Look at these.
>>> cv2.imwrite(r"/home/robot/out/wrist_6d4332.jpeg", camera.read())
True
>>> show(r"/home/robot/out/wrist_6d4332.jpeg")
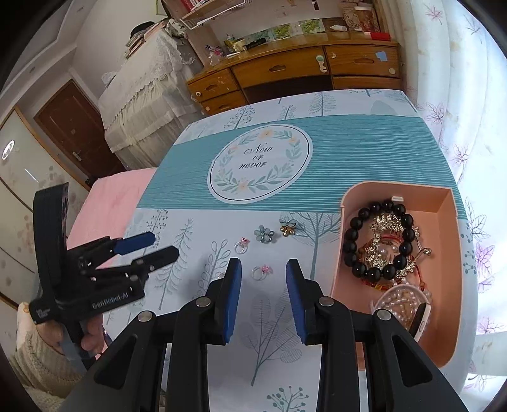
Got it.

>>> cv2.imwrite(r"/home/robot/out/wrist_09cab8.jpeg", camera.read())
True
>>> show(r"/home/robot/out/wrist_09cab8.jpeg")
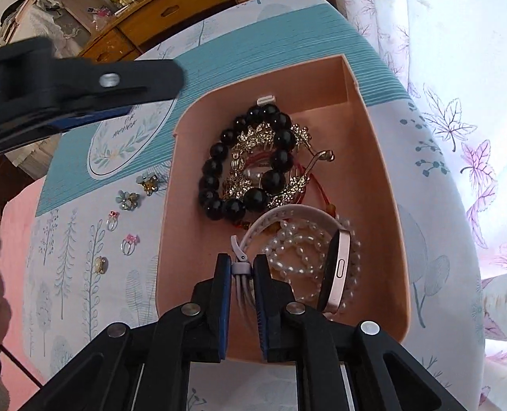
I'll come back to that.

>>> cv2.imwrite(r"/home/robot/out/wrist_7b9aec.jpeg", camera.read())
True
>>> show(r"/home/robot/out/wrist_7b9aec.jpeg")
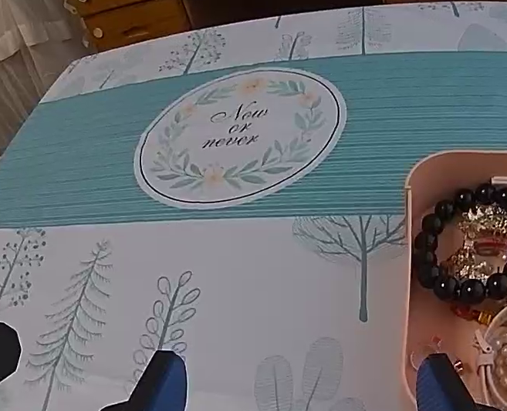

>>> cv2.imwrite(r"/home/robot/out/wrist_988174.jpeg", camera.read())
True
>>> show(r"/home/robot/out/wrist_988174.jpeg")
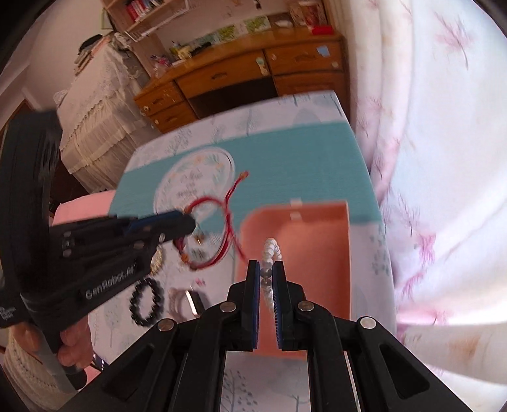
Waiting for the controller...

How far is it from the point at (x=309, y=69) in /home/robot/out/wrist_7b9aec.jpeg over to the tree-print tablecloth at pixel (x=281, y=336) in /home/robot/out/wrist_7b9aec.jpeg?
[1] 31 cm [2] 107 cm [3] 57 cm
1
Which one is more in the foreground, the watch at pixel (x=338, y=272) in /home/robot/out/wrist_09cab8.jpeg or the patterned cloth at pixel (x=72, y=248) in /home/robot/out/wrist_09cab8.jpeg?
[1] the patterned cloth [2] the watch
2
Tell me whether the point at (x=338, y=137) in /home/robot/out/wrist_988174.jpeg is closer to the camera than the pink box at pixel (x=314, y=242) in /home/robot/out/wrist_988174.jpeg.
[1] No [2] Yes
1
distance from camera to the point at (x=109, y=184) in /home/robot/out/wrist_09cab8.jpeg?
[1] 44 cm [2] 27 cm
2
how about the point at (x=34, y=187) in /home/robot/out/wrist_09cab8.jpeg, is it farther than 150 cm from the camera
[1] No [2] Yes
1
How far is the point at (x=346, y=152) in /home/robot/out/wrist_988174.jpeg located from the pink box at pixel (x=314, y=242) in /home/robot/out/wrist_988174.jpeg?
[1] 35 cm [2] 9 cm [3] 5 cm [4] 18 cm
4
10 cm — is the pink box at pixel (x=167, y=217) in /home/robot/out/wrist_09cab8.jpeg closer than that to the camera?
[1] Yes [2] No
2
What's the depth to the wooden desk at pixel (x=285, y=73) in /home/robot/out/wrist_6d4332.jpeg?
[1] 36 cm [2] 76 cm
2
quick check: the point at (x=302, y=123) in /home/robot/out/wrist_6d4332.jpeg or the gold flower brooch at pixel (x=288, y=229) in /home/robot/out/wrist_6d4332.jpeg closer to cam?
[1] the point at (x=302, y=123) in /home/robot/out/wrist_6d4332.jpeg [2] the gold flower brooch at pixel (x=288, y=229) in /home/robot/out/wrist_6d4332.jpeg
2
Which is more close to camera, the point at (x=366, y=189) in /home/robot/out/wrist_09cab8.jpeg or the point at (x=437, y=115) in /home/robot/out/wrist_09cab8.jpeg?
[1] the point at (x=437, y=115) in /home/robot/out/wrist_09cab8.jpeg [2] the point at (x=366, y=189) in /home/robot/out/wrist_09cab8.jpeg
2
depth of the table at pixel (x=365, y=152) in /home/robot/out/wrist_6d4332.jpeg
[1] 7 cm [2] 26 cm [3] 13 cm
2
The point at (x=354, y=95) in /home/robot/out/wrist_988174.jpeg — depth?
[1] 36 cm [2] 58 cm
2
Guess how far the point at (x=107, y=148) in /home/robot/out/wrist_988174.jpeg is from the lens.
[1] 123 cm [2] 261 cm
1
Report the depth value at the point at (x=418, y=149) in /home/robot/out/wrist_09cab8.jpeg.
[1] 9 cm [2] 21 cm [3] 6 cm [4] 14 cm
4
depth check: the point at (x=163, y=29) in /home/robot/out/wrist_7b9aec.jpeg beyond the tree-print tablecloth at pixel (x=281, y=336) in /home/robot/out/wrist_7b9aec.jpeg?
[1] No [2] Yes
2
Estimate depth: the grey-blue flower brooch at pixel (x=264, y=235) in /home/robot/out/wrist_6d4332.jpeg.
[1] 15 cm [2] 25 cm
2
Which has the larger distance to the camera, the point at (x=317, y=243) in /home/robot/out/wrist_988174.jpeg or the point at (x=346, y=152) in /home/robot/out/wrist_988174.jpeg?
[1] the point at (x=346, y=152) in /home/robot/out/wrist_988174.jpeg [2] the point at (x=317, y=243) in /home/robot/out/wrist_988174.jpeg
1
